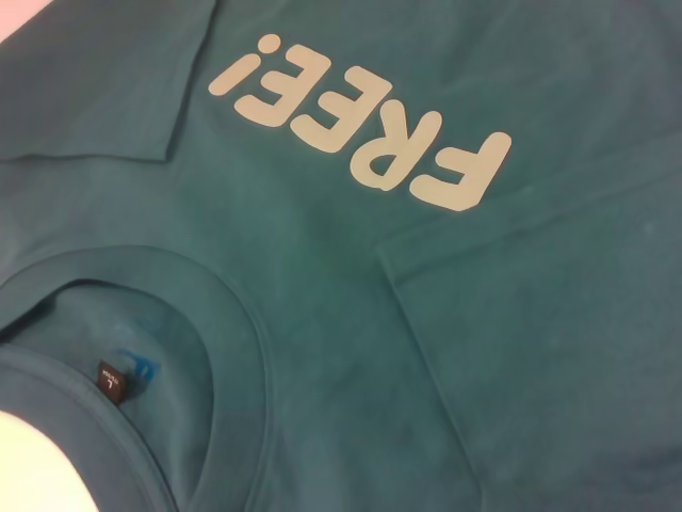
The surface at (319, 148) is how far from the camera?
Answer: approx. 0.372 m
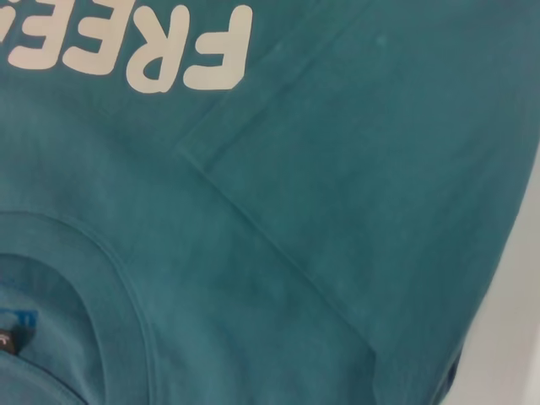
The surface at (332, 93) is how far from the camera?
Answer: approx. 0.254 m
